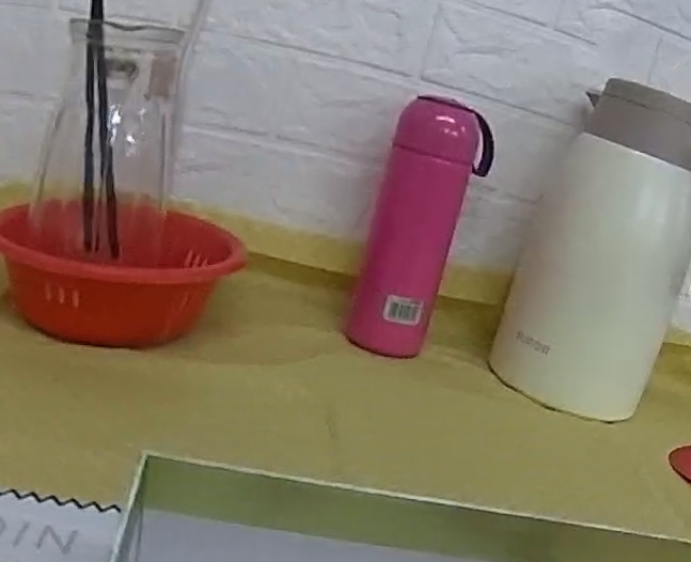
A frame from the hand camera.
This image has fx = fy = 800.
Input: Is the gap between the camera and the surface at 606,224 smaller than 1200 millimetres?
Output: yep
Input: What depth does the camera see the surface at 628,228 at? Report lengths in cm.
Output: Roughly 56.3 centimetres from the viewpoint.
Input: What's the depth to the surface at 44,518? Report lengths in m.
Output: About 0.323 metres.
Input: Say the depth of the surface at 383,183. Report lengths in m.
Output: Maybe 0.603 metres.
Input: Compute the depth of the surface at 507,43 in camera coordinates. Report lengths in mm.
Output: Somewhere near 628 millimetres.
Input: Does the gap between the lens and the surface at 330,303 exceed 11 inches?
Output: yep
